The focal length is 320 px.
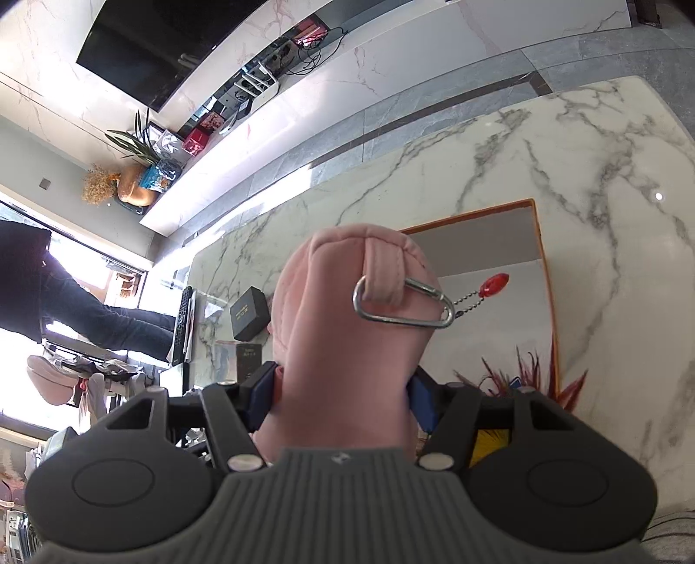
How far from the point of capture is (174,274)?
198.9 cm

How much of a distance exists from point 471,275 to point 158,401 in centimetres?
34.2

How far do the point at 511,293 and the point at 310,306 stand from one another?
11.03 inches

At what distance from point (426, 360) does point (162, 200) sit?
206.9cm

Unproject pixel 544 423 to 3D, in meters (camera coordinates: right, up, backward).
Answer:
(0.056, -0.036, -0.072)

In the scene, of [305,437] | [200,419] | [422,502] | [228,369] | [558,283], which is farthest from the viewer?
[228,369]

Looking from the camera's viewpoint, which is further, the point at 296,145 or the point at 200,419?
the point at 296,145

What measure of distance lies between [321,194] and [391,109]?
87.0 centimetres

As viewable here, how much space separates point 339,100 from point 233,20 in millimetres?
605

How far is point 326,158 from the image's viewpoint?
131.1 centimetres

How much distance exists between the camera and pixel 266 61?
1238 millimetres

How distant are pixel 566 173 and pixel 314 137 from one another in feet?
4.42

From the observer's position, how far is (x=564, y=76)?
73.2 centimetres

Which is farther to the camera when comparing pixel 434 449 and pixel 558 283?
pixel 558 283

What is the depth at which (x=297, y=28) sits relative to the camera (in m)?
1.14

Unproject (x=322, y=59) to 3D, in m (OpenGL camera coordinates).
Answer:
(-0.075, 0.972, -1.112)

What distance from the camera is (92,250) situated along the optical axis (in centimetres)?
210.6

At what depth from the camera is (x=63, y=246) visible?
1937mm

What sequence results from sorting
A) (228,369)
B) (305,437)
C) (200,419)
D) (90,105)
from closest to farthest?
(200,419)
(305,437)
(228,369)
(90,105)

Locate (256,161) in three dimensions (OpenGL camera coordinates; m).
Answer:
(-0.438, 0.691, -1.593)

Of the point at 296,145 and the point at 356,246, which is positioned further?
the point at 296,145

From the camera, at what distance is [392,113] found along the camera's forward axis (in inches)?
46.49

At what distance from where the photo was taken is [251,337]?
1.812 ft
